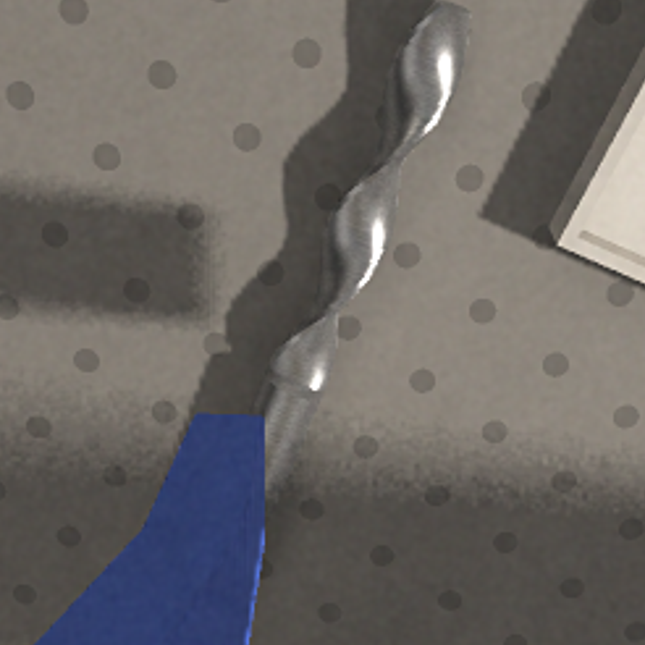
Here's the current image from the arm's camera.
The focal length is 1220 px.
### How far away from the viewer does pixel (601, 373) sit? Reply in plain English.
The range from the camera to pixel (601, 373) is 0.231 m.

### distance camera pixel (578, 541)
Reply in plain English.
From the lens, pixel (578, 541) is about 0.245 m away.

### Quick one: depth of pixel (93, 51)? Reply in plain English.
Measured from the camera, pixel (93, 51) is 0.213 m away.

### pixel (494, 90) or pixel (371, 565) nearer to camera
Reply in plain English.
Depth-wise, of pixel (494, 90) and pixel (371, 565), the nearer is pixel (494, 90).

